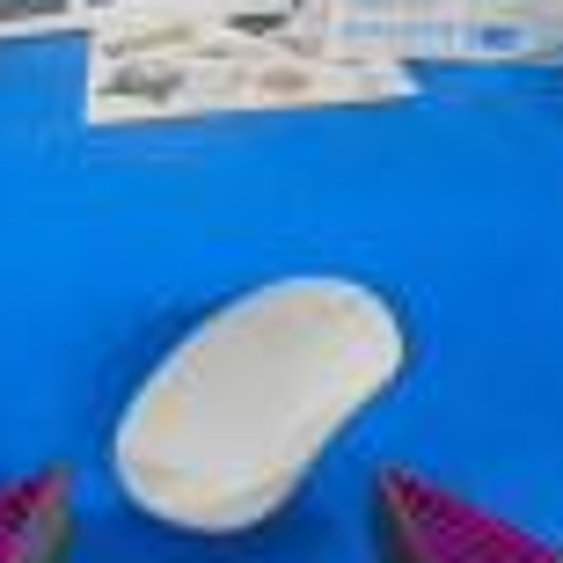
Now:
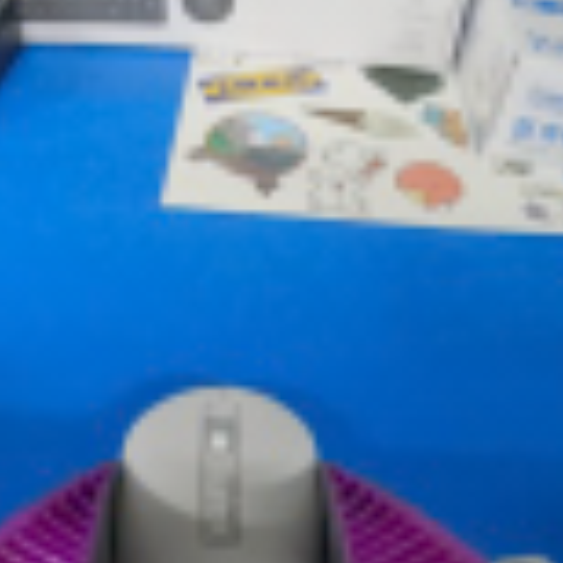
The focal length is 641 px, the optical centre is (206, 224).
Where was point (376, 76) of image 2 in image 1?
[236, 24]
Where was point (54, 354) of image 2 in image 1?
[22, 222]
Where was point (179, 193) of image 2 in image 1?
[94, 116]
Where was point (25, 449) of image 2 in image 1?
[10, 282]
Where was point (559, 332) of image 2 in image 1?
[397, 156]
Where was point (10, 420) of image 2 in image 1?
out of view
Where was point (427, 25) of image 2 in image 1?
out of view
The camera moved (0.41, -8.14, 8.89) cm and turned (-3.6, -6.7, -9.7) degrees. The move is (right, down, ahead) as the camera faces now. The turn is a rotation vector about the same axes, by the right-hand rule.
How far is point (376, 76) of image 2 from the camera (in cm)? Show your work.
Match in image 1: (236, 24)
Lens distortion: too large to triangulate
Estimated depth ≈ 35.3 cm
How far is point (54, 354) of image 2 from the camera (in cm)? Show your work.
Match in image 1: (22, 222)
Lens distortion: small
Without the rotation = (22, 222) rotated by (3.6, 6.7, 9.7) degrees = (106, 158)
Parallax in y = 158 − 354 = -196 px
Pixels from centre = 158 − 224 = -66 px
Depth = (focal length × move down − pixels from centre × move ahead) / parallax = (641 × (-8.14) − (-66) × 8.89) / (-196) = (-5217.74 − (-586.74)) / (-196) = -4631 / (-196) = 23.6 cm
